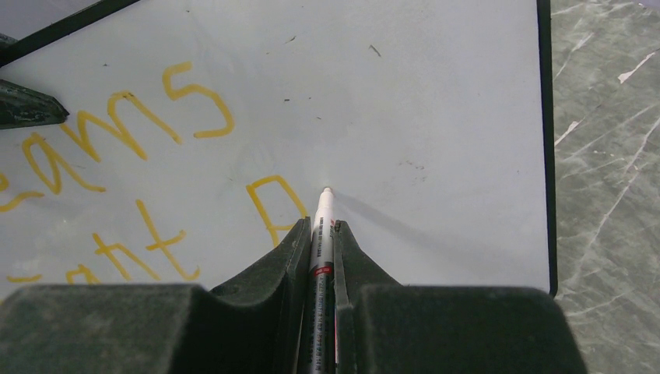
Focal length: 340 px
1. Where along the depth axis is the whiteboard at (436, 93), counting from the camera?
175 millimetres
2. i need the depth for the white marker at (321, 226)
136 millimetres
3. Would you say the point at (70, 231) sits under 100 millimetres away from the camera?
No
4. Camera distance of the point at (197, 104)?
169 millimetres
